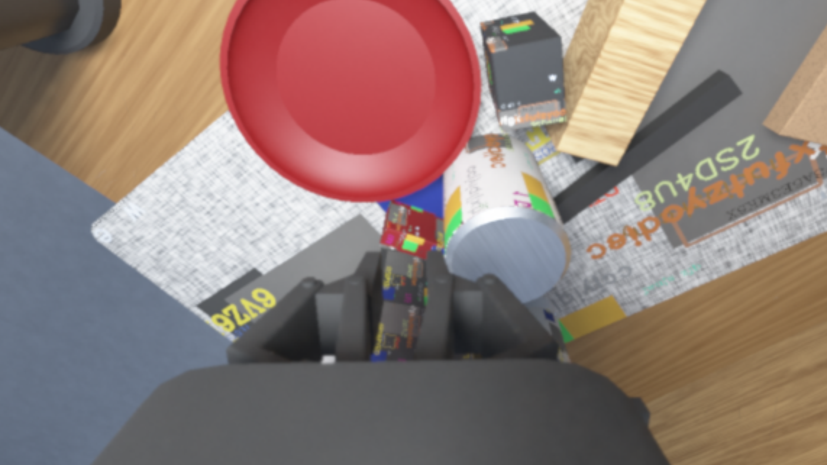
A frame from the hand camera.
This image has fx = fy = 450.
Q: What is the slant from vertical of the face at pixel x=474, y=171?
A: 0°
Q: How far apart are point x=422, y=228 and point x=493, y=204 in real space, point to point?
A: 111 millimetres
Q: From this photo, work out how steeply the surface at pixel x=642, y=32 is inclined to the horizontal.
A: 0°
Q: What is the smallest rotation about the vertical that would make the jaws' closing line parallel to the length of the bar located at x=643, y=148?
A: 46°
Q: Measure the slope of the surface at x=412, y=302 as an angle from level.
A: 90°
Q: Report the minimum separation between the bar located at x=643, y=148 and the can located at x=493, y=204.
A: 15 millimetres
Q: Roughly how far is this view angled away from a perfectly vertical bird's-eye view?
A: 36°
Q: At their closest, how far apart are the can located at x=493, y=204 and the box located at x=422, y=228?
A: 14 millimetres
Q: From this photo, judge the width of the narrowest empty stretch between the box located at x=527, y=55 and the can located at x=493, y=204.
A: 33 millimetres
